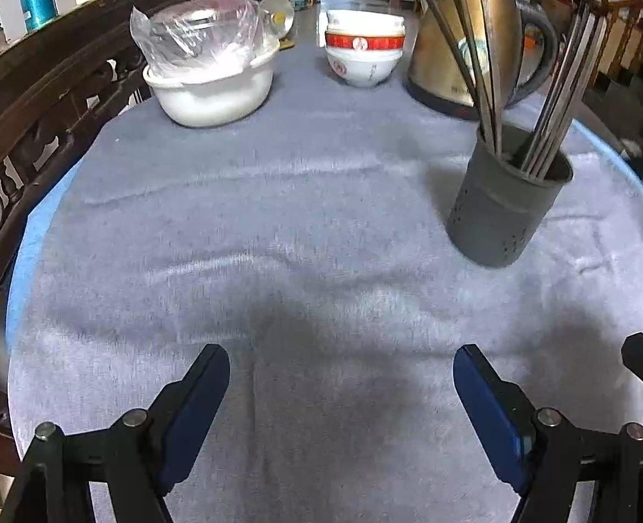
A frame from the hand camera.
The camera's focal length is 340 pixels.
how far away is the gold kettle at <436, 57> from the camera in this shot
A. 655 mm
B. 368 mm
B

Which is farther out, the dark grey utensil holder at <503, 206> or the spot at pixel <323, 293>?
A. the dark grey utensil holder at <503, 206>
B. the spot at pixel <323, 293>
B

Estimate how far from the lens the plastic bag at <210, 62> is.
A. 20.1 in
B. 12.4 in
B

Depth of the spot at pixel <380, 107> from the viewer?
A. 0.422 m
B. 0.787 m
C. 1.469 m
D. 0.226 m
A

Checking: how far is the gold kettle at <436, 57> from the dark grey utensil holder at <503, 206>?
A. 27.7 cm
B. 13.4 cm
A

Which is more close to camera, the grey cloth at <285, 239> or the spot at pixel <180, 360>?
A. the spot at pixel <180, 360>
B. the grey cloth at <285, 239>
A

